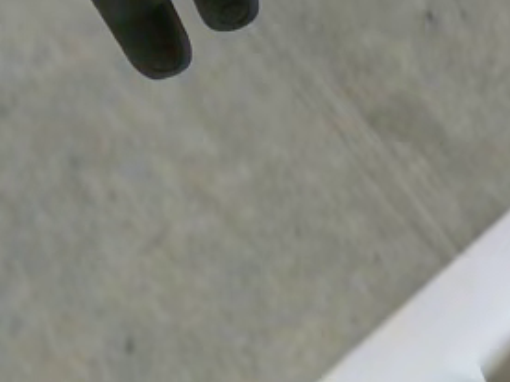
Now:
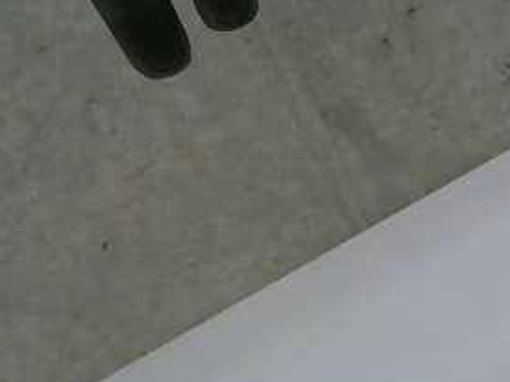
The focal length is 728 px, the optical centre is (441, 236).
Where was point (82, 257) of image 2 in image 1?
[102, 366]
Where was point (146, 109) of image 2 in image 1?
[148, 159]
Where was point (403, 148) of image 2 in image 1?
[482, 144]
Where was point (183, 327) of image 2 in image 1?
out of view
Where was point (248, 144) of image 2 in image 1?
[285, 178]
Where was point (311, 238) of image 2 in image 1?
[391, 283]
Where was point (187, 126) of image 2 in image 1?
[204, 170]
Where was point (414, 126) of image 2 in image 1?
[489, 113]
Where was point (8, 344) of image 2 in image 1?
out of view
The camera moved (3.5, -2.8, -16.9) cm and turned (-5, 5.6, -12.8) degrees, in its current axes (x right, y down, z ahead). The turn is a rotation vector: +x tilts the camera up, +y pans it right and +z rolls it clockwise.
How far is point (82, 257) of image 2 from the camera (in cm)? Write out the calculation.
Match in image 1: (102, 366)
Lens distortion: small
Corrected for the turn = (102, 366) rotated by (5, -5.6, 12.8) degrees = (0, 217)
Shift in x = 0 - 82 = -82 px
Pixels from centre = 0 - 441 = -441 px
Depth = (focal length · move right - pixels from centre · move ahead) / shift = (728 · 3.5 - (-441) · (-16.9)) / (-82) = (2548 - 7452.9) / (-82) = -4904.9 / (-82) = 59.8 cm
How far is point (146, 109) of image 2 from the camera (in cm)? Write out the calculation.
Match in image 1: (148, 159)
Lens distortion: small
Corrected for the turn = (148, 159) rotated by (5, -5.6, 12.8) degrees = (90, 14)
Shift in y = 14 - 109 = -95 px
Pixels from centre = 14 - 236 = -222 px
Depth = (focal length · move down - pixels from centre · move ahead) / shift = (728 · (-2.8) - (-222) · (-16.9)) / (-95) = (-2038.4 - 3751.8) / (-95) = -5790.2 / (-95) = 60.9 cm
